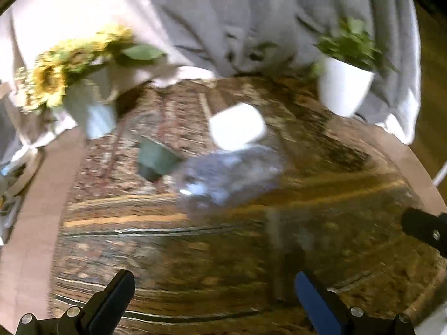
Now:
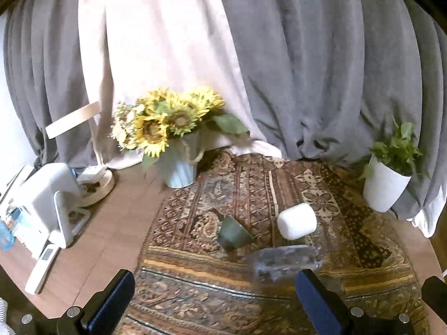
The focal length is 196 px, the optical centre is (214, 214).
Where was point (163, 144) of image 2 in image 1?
[62, 87]
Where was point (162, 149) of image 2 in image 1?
[62, 93]
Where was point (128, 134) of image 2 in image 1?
[29, 94]
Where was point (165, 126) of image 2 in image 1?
[60, 68]
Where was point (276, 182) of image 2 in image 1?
[210, 101]
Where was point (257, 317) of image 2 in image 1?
[206, 260]
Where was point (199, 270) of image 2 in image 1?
[121, 216]
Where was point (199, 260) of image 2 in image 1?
[121, 203]
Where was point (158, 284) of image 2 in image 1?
[79, 247]
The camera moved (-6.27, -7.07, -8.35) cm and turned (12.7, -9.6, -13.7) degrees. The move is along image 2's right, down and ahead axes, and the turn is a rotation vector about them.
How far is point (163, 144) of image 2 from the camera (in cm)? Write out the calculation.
Match in image 1: (62, 87)
Lens distortion: too large to triangulate
Depth by eye ≈ 36.6 cm
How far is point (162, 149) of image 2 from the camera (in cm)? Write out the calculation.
Match in image 1: (62, 93)
Lens distortion: too large to triangulate
Depth by eye ≈ 37.1 cm
